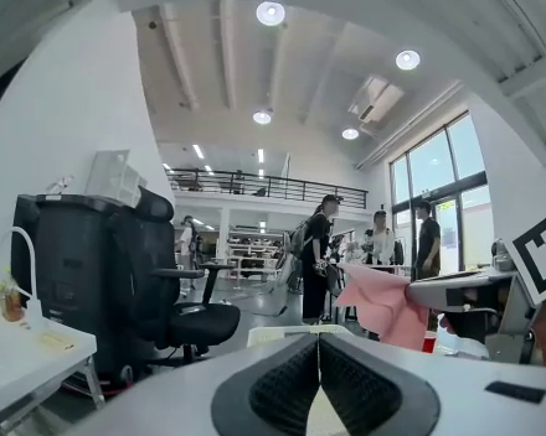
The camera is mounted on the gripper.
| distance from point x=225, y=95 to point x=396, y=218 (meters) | 7.2 |
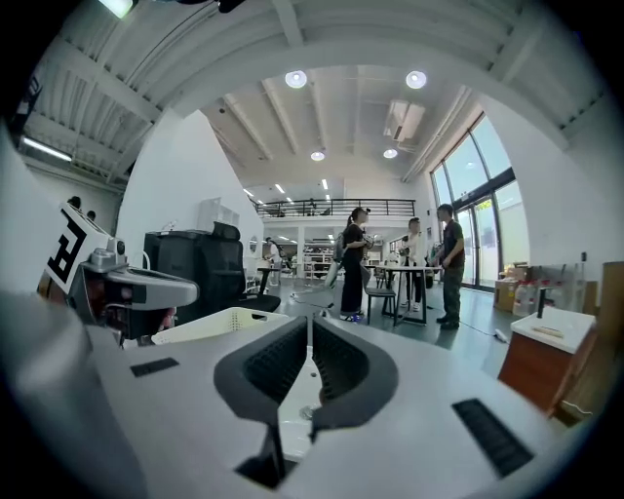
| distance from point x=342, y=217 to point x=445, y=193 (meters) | 4.0 |
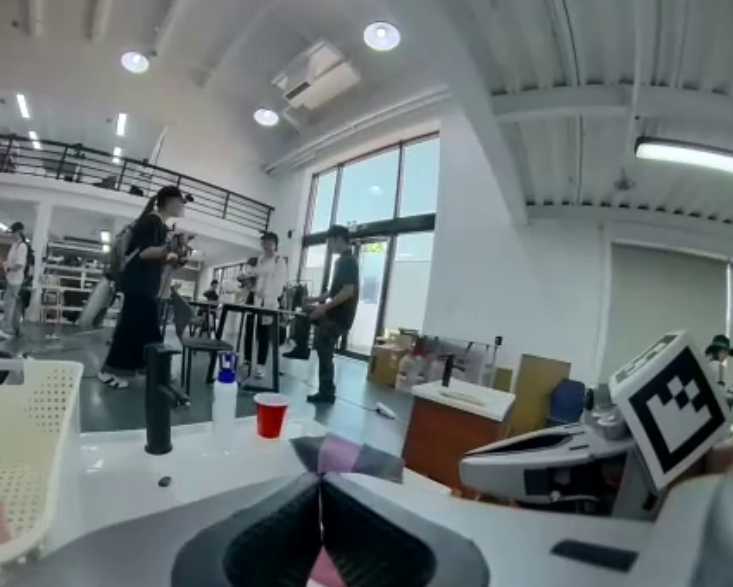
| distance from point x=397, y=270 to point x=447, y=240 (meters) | 1.1 |
